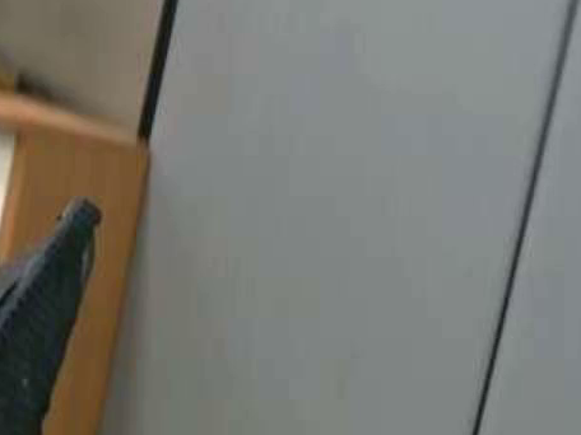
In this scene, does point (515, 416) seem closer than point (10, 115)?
No

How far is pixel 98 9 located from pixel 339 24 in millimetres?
378

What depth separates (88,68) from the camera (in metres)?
0.988

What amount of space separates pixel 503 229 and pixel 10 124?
608 millimetres

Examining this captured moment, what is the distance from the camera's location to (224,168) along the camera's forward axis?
936mm

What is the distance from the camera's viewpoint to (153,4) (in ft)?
3.143

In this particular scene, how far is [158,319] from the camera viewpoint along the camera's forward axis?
3.167 ft

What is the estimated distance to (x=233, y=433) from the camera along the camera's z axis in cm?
93.5

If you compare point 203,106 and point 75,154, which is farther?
point 203,106

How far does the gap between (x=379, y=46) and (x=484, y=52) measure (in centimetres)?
14.5

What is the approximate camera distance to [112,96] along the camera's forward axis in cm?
97.9

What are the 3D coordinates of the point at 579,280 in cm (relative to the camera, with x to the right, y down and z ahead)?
(38.3, 6.3, 80.1)

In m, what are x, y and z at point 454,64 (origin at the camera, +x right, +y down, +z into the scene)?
(0.225, -0.157, 0.846)

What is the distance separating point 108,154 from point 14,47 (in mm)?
302

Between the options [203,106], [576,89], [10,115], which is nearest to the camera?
[10,115]

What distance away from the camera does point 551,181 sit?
0.811m

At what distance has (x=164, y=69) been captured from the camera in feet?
3.153

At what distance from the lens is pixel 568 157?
31.69 inches

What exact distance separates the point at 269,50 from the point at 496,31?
1.048 ft

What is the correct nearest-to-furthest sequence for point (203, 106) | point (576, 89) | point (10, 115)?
point (10, 115), point (576, 89), point (203, 106)

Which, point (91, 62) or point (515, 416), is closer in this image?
point (515, 416)

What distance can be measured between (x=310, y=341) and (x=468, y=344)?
22.4 cm

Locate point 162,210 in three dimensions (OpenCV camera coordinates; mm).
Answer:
(-195, -7, 963)
